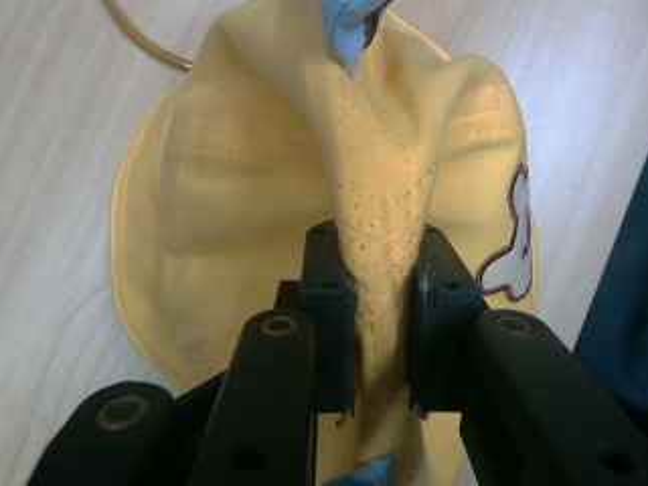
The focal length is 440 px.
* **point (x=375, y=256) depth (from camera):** 3.4 in
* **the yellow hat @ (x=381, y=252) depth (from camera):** 3.5 in
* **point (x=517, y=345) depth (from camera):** 2.6 in
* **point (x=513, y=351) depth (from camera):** 2.6 in
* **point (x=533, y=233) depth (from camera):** 9.1 in
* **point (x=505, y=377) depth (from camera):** 2.4 in
